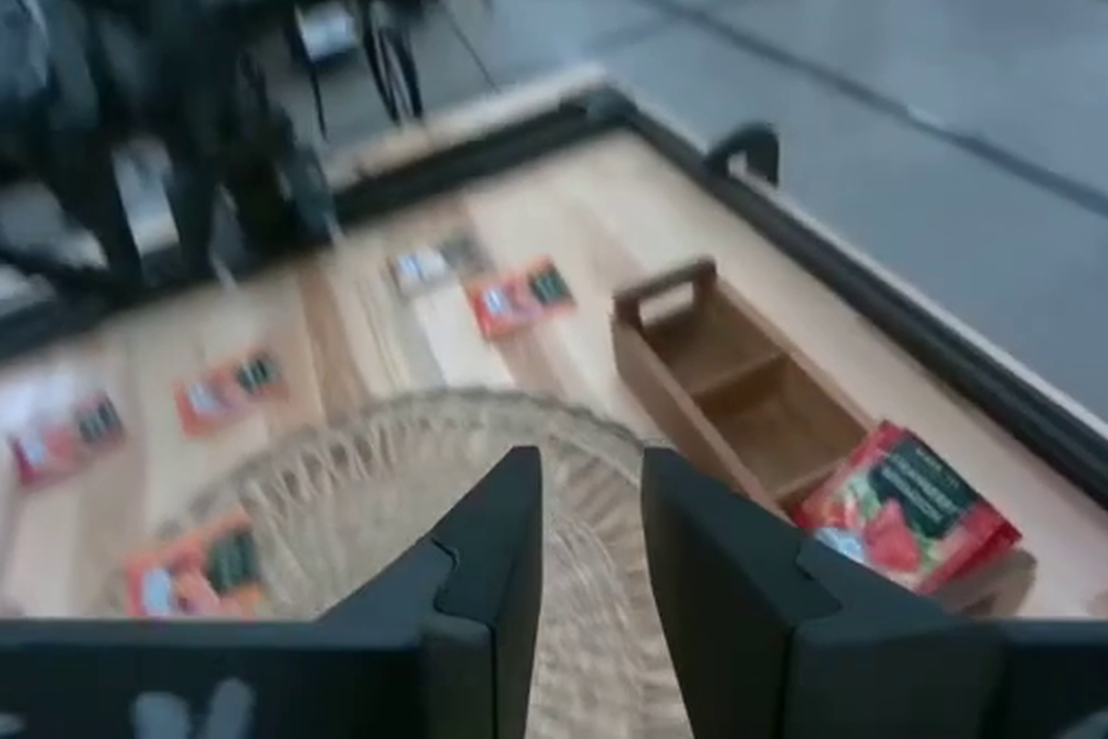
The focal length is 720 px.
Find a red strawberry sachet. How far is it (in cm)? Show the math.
Pixel: (895, 511)
Endpoints: (842, 466), (958, 575)
Apparent span = sqrt((958 - 842)^2 + (575 - 466)^2) = 159 px
Actual span: about 6.4 cm
Distance from the camera = focal length * actual span / apparent span = 720 * 6.4 / 159 = 29.0 cm
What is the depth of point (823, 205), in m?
1.953
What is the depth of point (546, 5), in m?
3.574
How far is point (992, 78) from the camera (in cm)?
226.8
